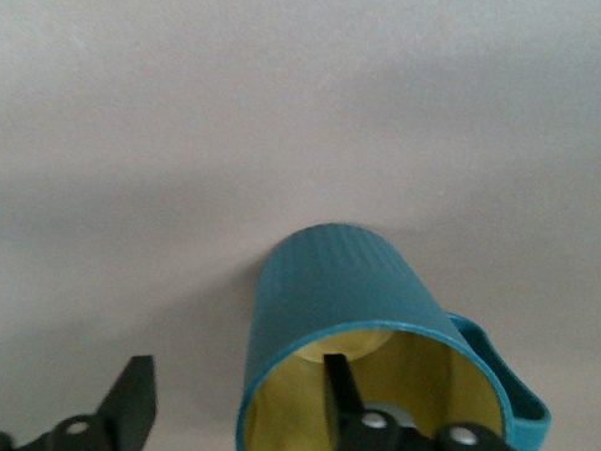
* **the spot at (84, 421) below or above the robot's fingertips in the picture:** below
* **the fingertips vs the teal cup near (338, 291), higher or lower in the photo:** lower
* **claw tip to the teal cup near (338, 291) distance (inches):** 1.9
